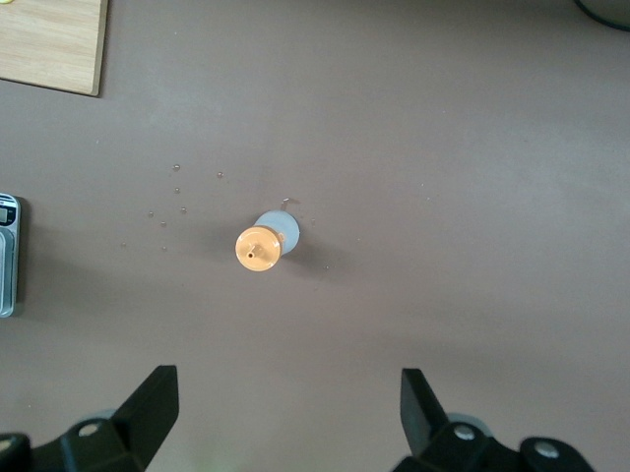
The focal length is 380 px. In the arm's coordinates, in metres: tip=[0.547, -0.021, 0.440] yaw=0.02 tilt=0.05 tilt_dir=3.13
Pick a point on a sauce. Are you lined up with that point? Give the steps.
Sauce: pixel (261, 243)
Going straight down, the gripper lands at: (321, 243)
Error right in the picture ≈ -0.066 m
Error up in the picture ≈ 0.021 m
Picture right, in the arm's axes = (cos(yaw), sin(yaw)) = (cos(0.02), sin(0.02)) = (1.000, 0.020)
Picture up, in the arm's axes = (-sin(yaw), cos(yaw)) = (-0.020, 1.000)
Move = error right · picture right + error up · picture up = -0.066 · (1.000, 0.020) + 0.021 · (-0.020, 1.000) = (-0.066, 0.020) m
New position = tip + move = (0.547, -0.021) + (-0.066, 0.020) = (0.481, -0.001) m
Distance to move = √((-0.066)² + 0.020²) = 0.069 m
Lined up (within 0.02 m)? 0.069 ≥ 0.02, so no
